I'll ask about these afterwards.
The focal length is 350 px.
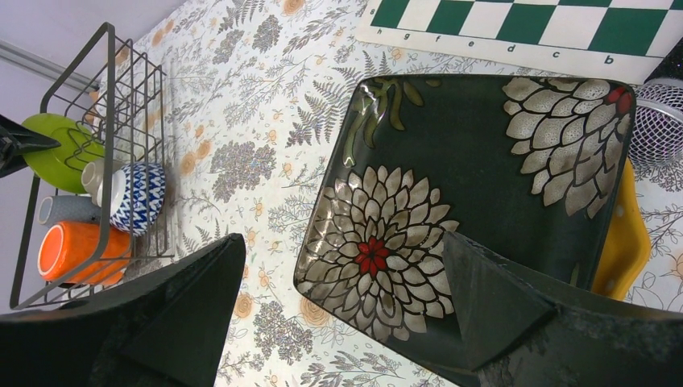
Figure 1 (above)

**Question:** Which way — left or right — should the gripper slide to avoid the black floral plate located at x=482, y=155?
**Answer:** Left.

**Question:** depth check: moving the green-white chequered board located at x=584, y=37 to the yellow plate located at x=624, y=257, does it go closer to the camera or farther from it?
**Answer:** Closer.

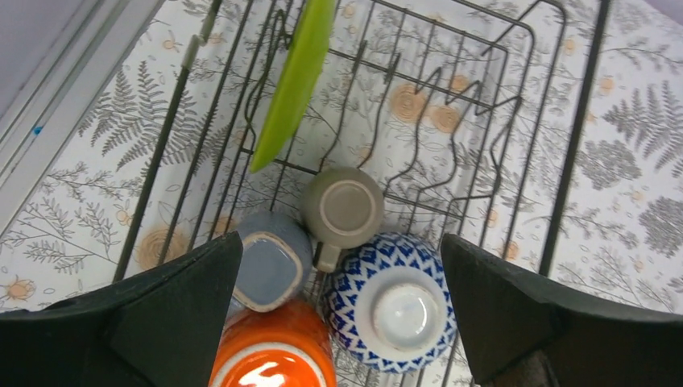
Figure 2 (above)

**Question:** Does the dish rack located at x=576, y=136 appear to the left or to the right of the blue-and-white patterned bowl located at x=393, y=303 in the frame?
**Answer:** Right.

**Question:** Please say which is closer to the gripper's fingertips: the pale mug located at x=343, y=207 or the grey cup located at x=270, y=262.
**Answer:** The grey cup.

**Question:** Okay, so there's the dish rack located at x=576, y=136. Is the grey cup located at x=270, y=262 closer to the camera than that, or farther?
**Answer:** Closer.

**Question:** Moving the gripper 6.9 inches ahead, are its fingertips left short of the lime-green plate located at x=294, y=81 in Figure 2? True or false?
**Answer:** False.

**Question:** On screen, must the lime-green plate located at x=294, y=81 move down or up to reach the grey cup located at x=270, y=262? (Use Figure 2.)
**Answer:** Down.

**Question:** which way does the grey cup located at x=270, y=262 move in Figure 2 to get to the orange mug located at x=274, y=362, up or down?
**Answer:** Down.

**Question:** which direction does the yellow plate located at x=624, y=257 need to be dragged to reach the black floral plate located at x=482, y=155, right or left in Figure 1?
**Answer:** Left.

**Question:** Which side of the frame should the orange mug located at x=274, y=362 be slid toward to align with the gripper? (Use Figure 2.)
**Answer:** Right.

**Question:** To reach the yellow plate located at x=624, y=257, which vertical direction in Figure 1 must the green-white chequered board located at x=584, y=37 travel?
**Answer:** Down.

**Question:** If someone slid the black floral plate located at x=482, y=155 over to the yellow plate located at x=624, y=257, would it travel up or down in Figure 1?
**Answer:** Down.

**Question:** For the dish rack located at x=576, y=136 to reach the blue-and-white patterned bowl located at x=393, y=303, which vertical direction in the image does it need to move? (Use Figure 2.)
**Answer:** Down.

